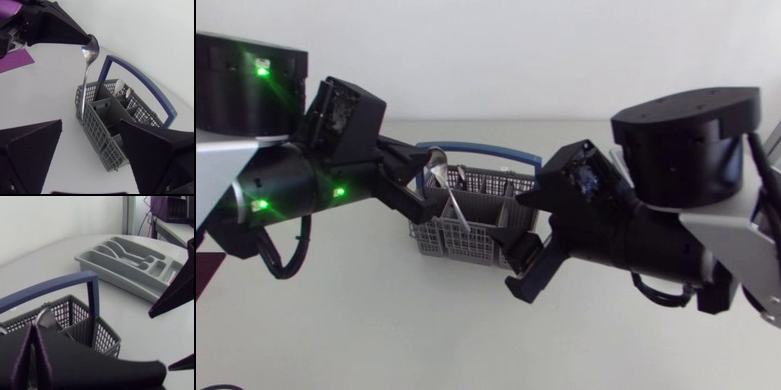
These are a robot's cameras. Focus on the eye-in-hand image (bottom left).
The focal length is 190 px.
The drawer organizer near x=131, y=267 and the point at x=5, y=301 sit about 48.5 cm from each other.
Seen from the camera, of the point at x=16, y=321 and the drawer organizer near x=131, y=267 the further one is the drawer organizer near x=131, y=267.
The point at x=52, y=276 is at a depth of 63.8 cm.
In this photo, of the point at x=124, y=234 and the point at x=53, y=249, the one closer to the camera is the point at x=53, y=249.
distance from the point at x=124, y=234 to the point at x=53, y=249 is roughly 45.3 cm
The difference in camera distance, the point at x=62, y=196 minus the point at x=187, y=325, is 34.7 cm.
Measured point to point, the point at x=62, y=196 and the point at x=187, y=325 are 78.3 cm apart.
